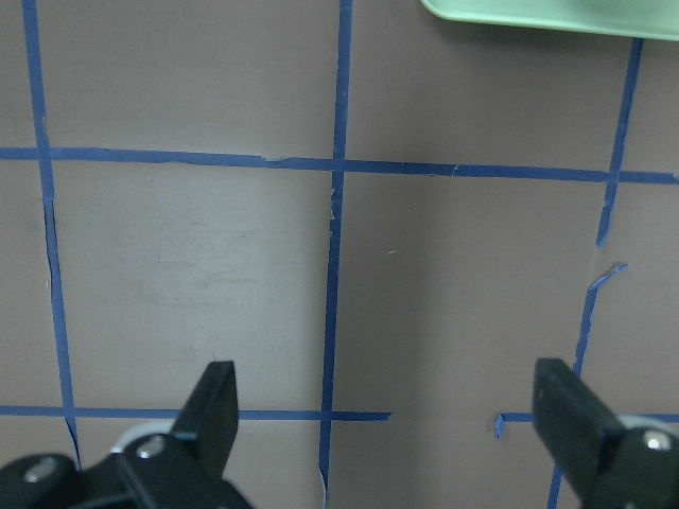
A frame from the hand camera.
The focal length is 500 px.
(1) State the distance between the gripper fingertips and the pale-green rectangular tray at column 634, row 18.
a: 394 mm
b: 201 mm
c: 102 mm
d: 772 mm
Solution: a: 394 mm
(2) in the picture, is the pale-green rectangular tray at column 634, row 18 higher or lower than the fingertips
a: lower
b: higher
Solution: b: higher
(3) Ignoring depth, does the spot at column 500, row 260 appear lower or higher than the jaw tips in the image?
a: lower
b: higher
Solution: b: higher
